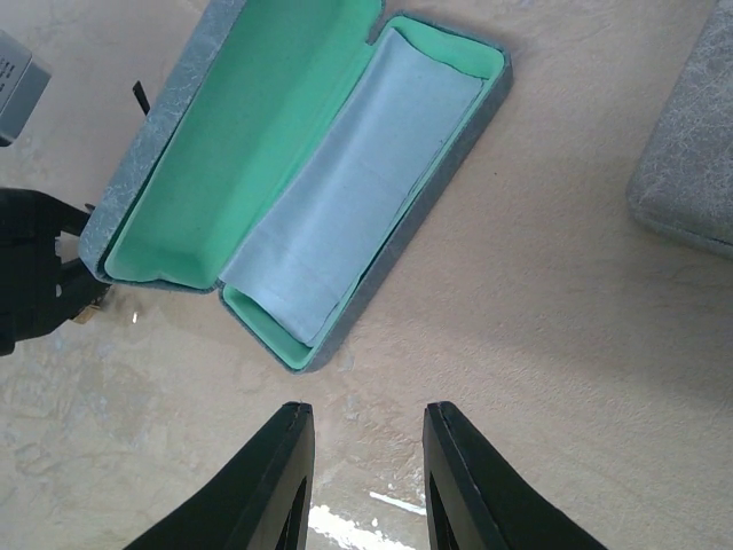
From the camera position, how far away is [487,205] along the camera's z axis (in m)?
0.186

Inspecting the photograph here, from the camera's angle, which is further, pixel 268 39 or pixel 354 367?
pixel 354 367

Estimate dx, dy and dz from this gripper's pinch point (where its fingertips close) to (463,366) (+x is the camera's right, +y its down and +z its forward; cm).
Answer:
(3.8, 0.4, 8.4)

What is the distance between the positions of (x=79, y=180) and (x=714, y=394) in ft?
1.248

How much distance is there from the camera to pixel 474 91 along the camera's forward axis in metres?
0.195

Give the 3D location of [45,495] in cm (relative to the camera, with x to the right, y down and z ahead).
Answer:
(-20.3, 14.1, 28.0)

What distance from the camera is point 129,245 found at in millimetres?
168

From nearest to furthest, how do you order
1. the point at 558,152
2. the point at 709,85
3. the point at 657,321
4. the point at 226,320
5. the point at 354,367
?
the point at 709,85 < the point at 657,321 < the point at 558,152 < the point at 354,367 < the point at 226,320

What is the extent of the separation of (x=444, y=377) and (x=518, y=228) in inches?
2.63

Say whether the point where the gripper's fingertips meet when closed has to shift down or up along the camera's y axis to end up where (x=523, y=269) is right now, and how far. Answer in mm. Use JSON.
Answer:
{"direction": "up", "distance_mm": 34}

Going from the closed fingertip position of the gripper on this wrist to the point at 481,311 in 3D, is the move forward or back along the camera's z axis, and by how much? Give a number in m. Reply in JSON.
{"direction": "forward", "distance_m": 0.085}

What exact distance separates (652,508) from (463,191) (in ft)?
0.433

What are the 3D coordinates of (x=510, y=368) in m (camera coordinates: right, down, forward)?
(0.055, 0.037, 0.172)

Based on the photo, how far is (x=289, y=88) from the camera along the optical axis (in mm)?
197

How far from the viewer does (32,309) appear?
19.6 cm

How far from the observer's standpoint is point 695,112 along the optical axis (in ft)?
0.419

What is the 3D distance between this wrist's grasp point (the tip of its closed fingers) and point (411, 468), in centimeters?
10.0

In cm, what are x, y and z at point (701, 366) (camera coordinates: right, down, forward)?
(11.0, 3.1, 14.6)

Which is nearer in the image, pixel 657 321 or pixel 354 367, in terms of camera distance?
pixel 657 321

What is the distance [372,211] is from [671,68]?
0.128 metres

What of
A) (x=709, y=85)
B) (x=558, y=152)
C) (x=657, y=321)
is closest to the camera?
(x=709, y=85)

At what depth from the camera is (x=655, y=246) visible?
157 mm

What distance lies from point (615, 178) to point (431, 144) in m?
0.076

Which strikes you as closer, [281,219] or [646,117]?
[646,117]

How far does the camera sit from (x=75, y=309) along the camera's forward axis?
8.69 inches

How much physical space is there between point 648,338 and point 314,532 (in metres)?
0.157

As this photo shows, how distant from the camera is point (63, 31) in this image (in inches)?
14.36
